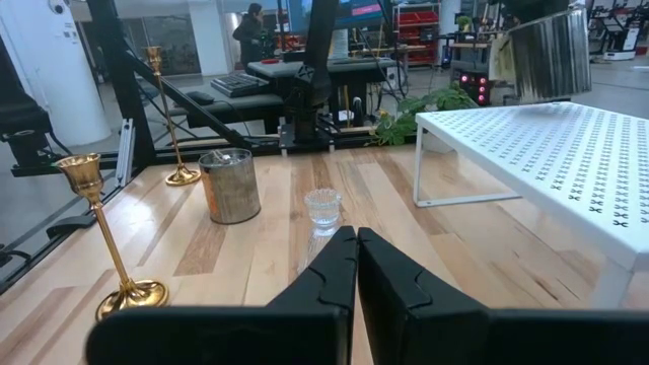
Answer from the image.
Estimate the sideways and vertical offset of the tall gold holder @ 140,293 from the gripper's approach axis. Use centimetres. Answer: left 20.0 centimetres, down 16.8 centimetres
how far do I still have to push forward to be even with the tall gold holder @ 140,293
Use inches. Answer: about 7.0 inches
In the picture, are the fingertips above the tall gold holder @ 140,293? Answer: yes
